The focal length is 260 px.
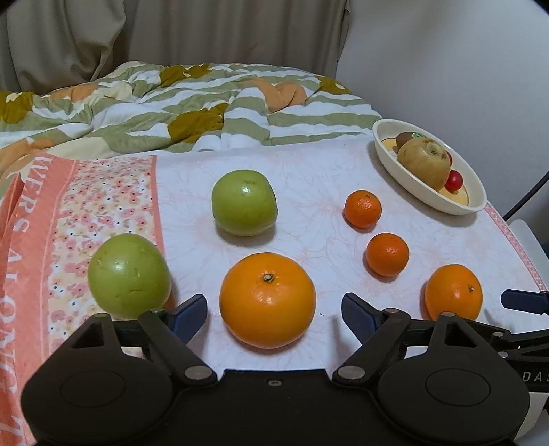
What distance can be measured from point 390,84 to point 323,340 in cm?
117.1

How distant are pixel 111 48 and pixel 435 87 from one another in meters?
1.336

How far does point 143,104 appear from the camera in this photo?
65.0 centimetres

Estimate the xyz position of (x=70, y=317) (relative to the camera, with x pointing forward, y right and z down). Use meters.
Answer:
(0.136, -0.149, 0.066)

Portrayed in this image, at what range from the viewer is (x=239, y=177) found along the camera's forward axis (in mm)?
187

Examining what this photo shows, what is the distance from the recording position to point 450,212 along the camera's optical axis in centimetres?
26.8

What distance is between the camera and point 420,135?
320mm

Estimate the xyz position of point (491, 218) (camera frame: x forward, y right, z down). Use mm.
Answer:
(312, 353, -14)

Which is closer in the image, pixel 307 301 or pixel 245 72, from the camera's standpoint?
pixel 307 301

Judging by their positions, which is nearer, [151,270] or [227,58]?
[151,270]

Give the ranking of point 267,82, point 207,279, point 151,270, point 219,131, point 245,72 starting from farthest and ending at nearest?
point 245,72 > point 267,82 > point 219,131 > point 207,279 > point 151,270

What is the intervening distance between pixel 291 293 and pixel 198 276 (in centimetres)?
7.9

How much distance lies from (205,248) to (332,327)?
0.113 m

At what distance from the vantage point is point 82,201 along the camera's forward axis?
0.205 m

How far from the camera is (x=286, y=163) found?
0.932 ft

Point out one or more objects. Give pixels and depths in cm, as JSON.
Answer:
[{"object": "pink floral cloth", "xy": [101, 205], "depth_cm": 20.4}, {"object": "large orange", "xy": [267, 299], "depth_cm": 13.2}, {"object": "rumpled striped quilt", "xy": [171, 101], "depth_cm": 71.9}]

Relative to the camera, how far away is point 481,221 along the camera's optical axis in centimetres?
29.8

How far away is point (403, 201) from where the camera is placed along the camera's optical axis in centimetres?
28.3
